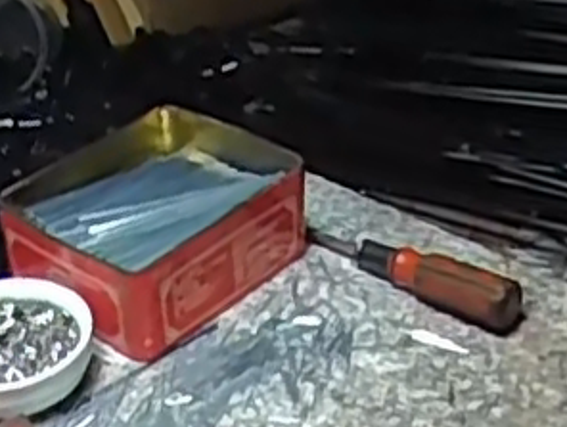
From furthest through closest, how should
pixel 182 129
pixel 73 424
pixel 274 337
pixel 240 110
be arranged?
pixel 240 110 → pixel 182 129 → pixel 274 337 → pixel 73 424

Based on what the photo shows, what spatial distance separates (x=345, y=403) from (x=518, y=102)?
22.2 cm

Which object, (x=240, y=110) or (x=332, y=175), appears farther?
(x=240, y=110)

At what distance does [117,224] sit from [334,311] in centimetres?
10.9

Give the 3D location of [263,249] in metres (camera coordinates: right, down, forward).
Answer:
(-0.010, 0.017, 0.540)

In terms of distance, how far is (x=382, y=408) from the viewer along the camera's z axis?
468 millimetres

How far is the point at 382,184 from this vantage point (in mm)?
624

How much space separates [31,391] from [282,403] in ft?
0.341

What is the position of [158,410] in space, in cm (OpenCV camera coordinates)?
(-5.2, 8.2, 46.9)

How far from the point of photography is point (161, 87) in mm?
708

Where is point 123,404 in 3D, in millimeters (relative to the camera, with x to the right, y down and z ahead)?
(-67, 81, 473)

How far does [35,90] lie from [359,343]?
9.49 inches

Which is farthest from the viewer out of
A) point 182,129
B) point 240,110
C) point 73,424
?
point 240,110

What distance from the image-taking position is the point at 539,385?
478 millimetres

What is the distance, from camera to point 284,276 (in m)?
0.546

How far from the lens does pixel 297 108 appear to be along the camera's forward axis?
66.6 centimetres

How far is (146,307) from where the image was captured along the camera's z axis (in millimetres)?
485

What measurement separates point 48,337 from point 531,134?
27.5 cm

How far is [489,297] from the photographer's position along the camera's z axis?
1.631 ft

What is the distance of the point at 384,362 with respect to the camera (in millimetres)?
492

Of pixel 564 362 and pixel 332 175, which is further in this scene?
pixel 332 175

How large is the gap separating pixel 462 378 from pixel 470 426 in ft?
0.095

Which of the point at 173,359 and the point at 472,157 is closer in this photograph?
the point at 173,359
